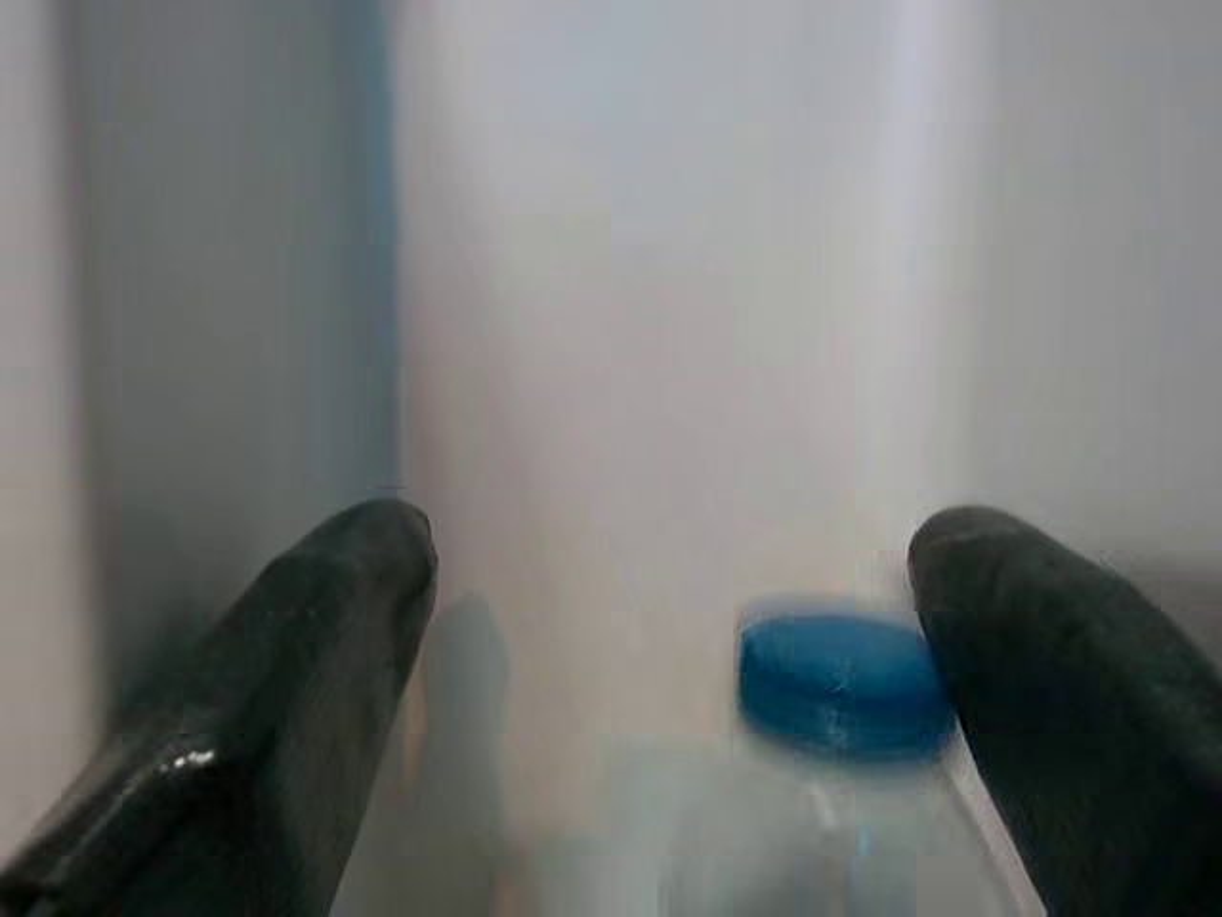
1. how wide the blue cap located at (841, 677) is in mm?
around 24 mm
